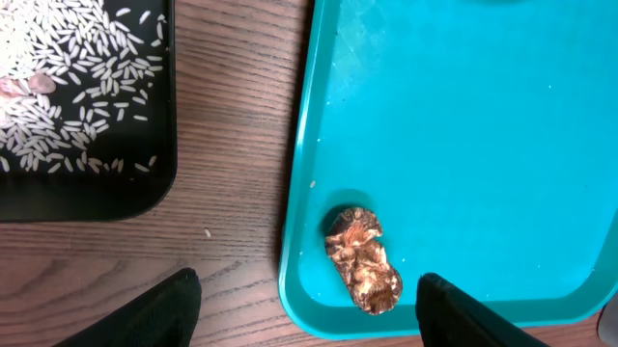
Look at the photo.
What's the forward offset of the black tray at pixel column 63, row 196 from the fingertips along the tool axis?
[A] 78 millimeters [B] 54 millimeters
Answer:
B
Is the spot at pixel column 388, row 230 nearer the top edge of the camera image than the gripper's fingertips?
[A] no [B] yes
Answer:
B
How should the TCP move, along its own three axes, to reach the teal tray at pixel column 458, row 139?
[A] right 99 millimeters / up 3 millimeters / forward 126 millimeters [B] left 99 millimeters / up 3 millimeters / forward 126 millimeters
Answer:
A
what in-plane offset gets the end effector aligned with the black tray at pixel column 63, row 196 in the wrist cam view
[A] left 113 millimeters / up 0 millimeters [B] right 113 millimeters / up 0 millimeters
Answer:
A
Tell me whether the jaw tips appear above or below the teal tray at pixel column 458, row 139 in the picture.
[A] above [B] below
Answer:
B
